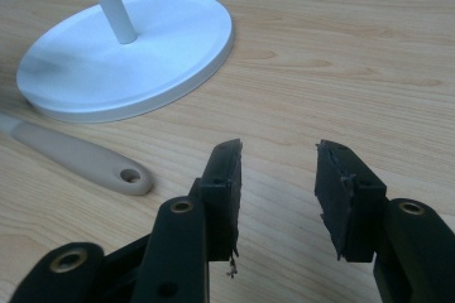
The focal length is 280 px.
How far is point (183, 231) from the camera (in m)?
0.063
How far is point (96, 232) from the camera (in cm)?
16.1
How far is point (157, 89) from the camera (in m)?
0.218
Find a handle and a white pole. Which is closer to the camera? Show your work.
Handle: at (91, 160), depth ~ 17.5 cm
White pole: at (127, 34), depth ~ 26.2 cm
Depths: 17.5 < 26.2
Closer: handle
